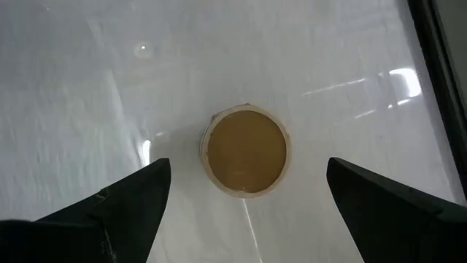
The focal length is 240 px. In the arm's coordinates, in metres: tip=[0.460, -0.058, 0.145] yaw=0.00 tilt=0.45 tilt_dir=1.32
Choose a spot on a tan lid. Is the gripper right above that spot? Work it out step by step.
Tan lid: pixel (245, 152)
Going straight down, the gripper lands at: (240, 166)
Offset right in the image: about 0.003 m
Offset up in the image: about 0.009 m
Image right, in the arm's axes = (cos(yaw), sin(yaw)) = (cos(0.00), sin(0.00)) = (1.000, 0.000)
Image up, in the arm's axes = (-sin(yaw), cos(yaw)) = (0.000, 1.000)
Move = offset right * image right + offset up * image up = 0.003 * (1.000, 0.000) + 0.009 * (0.000, 1.000) = (0.003, 0.009) m
New position = tip + move = (0.460, -0.058) + (0.003, 0.009) = (0.463, -0.049) m
Distance to move = sqrt(0.003^2 + 0.009^2) = 0.009 m
Lined up (within 0.02 m)? 0.009 < 0.02, so yes
